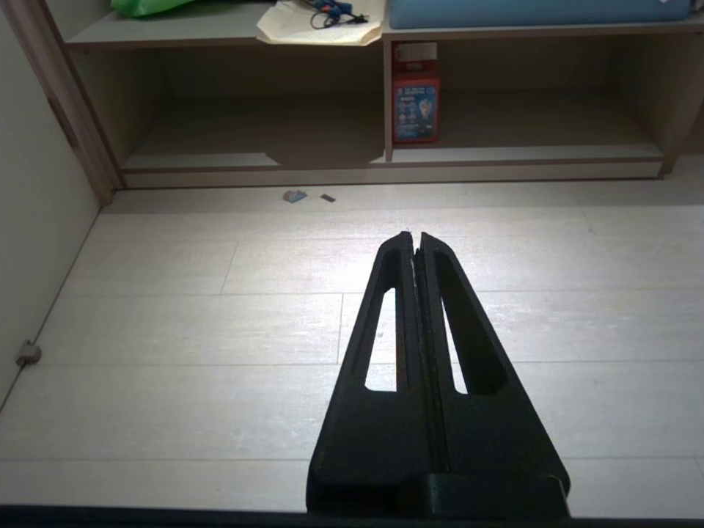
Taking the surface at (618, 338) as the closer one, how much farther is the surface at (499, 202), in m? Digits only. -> 0.37
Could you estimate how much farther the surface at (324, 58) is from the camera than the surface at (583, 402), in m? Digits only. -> 0.81
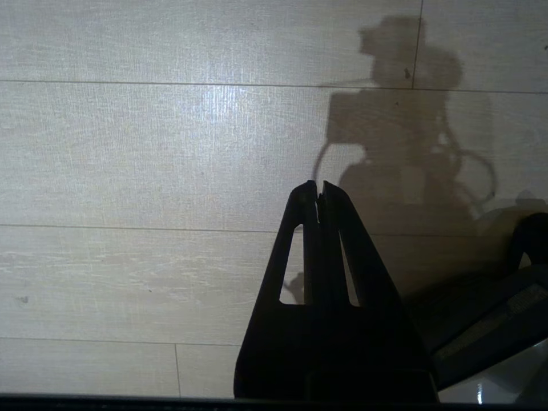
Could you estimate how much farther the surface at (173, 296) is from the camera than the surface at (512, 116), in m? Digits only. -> 0.11
